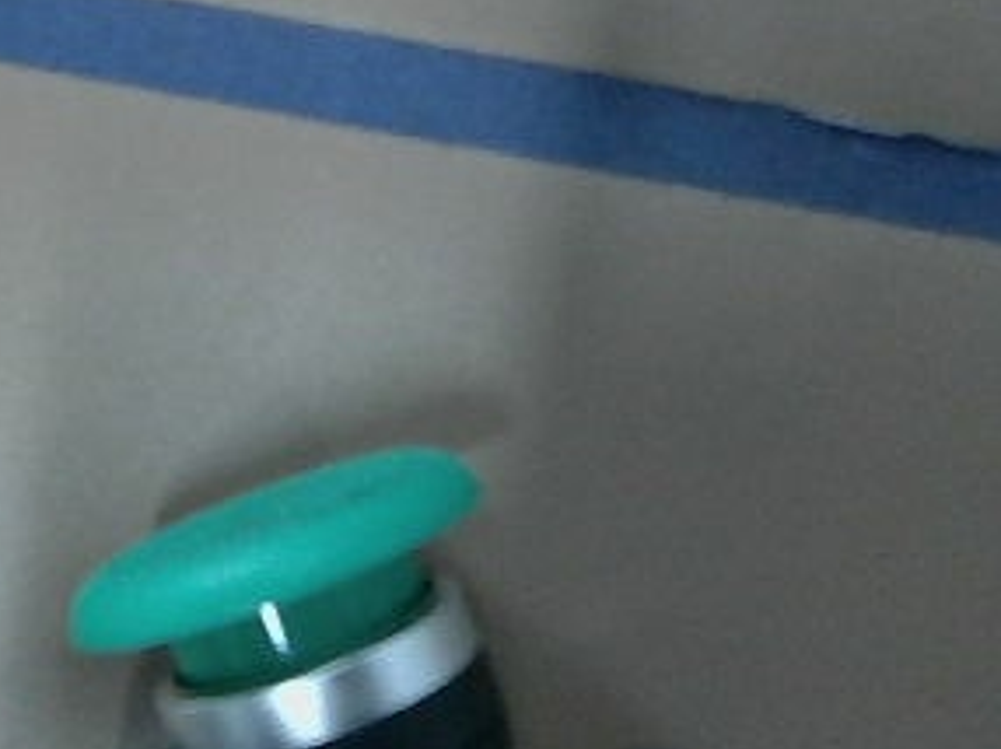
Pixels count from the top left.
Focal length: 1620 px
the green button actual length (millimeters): 34
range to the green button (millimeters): 135
